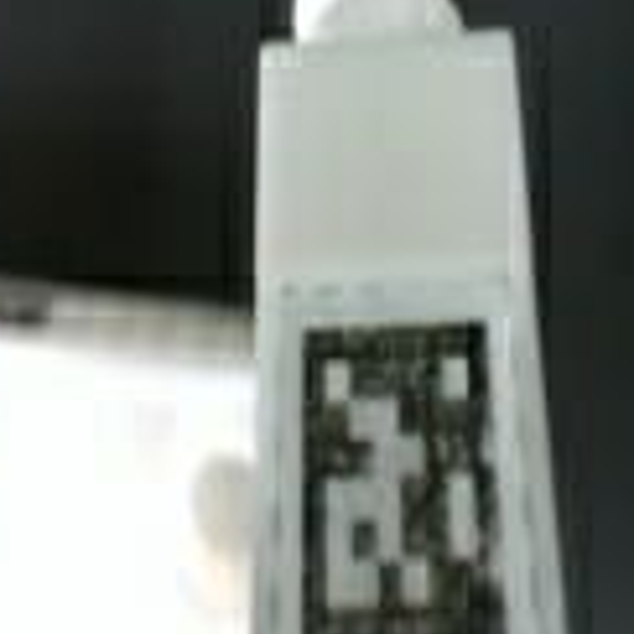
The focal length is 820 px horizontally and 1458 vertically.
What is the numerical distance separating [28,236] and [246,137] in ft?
0.192

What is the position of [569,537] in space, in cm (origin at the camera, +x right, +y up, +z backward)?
(7.0, -3.5, -22.5)

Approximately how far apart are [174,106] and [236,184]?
0.065 ft

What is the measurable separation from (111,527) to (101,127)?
0.195 feet

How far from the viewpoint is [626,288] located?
0.734ft

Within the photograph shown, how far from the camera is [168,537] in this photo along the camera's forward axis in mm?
220

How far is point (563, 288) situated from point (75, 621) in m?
0.141

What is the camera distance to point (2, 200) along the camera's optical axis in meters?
0.217

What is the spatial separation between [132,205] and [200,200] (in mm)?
18

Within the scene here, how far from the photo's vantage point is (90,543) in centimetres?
22.1

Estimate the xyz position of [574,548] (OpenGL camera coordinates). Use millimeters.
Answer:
(71, -36, -226)

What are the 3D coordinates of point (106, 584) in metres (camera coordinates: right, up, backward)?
(-0.056, -0.040, -0.222)

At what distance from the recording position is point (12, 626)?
222mm

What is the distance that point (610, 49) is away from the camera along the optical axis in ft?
0.724

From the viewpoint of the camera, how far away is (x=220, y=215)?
0.219 metres

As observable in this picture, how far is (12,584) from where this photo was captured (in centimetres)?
22.2

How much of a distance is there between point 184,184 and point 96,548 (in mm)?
59

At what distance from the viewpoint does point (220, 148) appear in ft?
0.717
